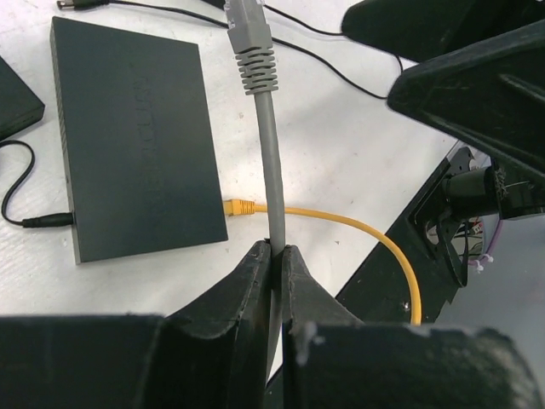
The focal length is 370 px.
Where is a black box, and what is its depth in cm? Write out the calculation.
Pixel: (142, 179)
Edge pixels: (120, 30), (152, 250)
Apparent size = √((152 - 120)² + (250 - 30)²) = 222 px
True size ≈ 15.6 cm
Depth = focal length · true size / apparent size = 370 · 15.6 / 222 = 26.0 cm
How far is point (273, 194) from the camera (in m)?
0.135
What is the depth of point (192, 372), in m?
0.047
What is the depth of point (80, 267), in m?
0.240
